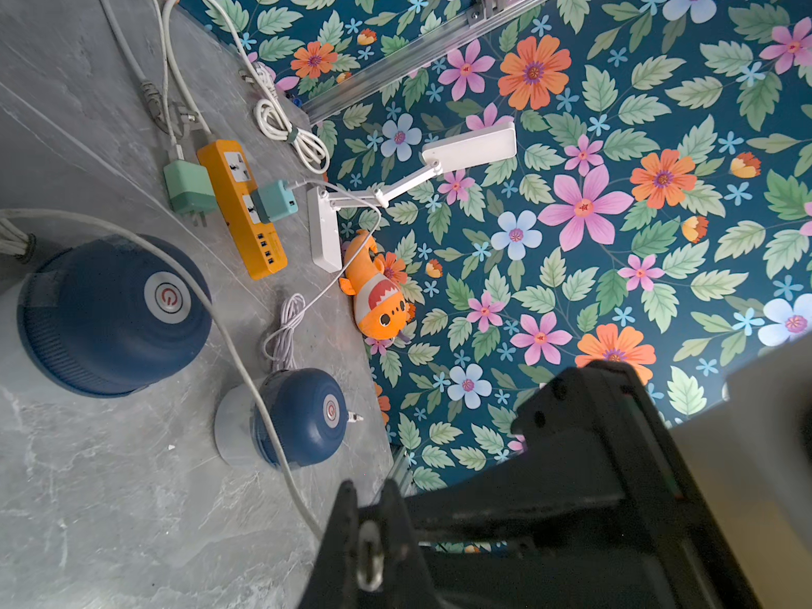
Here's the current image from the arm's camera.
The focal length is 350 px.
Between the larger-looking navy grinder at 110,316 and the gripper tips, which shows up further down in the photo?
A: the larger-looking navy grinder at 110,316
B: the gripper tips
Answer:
B
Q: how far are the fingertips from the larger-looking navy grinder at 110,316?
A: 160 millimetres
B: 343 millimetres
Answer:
A
